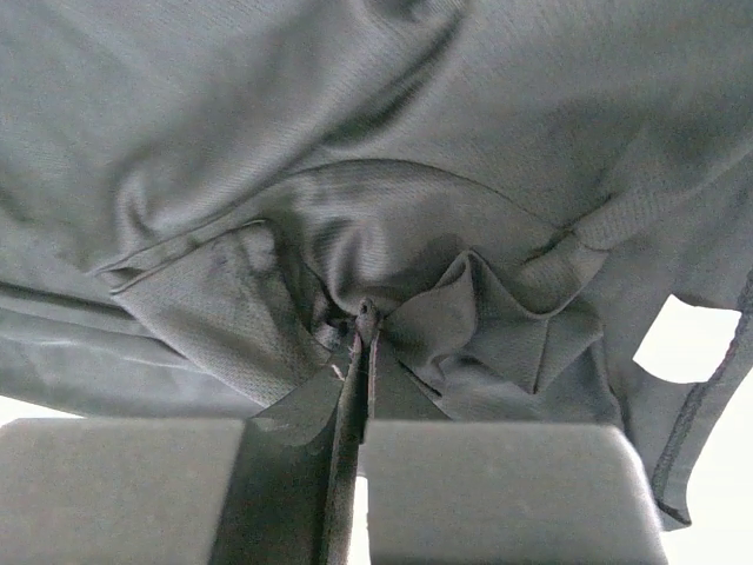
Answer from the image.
As the crow flies, the small white tag seen at (684, 347) to the black garment seen at (511, 171) is 8 centimetres.
